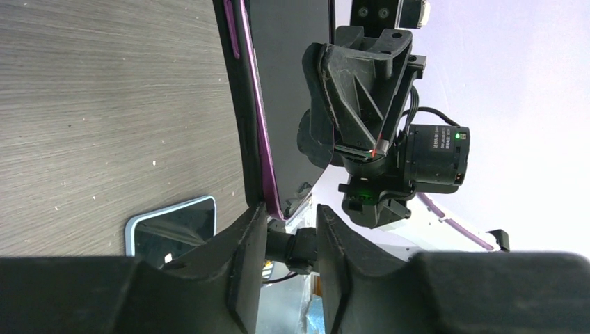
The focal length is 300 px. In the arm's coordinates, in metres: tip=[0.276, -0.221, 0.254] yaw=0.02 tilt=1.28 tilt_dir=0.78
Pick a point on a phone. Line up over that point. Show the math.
Phone: pixel (166, 231)
Spot straight below the gripper: (15, 173)
Error right in the image ≈ 0.145 m
Error up in the image ≈ -0.098 m
Image right, in the arm's axes = (cos(yaw), sin(yaw)) = (cos(0.02), sin(0.02)) = (1.000, 0.020)
Image up, in the arm's axes = (-sin(yaw), cos(yaw)) = (-0.020, 1.000)
Move = error right × image right + error up × image up = 0.145 × (1.000, 0.020) + (-0.098) × (-0.020, 1.000) = (0.147, -0.095) m
New position = tip + move = (0.276, -0.221) + (0.147, -0.095) = (0.423, -0.316) m
Length of the move = √(0.147² + (-0.095)²) = 0.175 m
Lined up before moving (within 0.02 m)? 0.175 ≥ 0.02, so no
